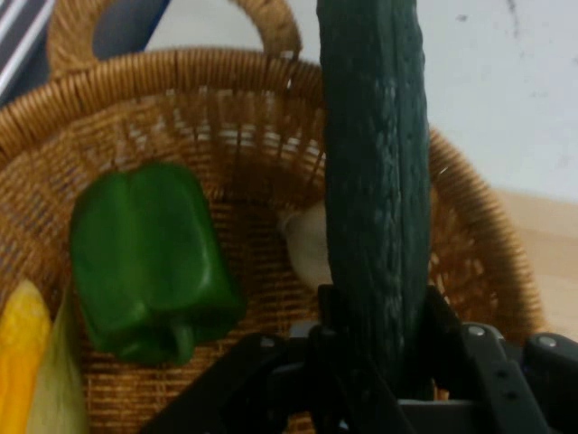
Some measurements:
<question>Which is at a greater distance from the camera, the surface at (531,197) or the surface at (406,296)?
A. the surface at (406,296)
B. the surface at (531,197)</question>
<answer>B</answer>
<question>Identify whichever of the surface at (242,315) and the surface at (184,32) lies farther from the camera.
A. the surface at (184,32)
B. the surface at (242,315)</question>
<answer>A</answer>
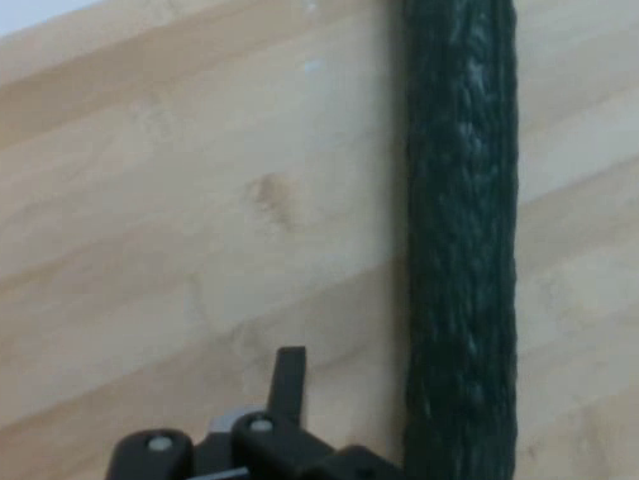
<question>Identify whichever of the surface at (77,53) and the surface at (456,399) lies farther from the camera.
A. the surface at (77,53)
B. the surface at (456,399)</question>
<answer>A</answer>
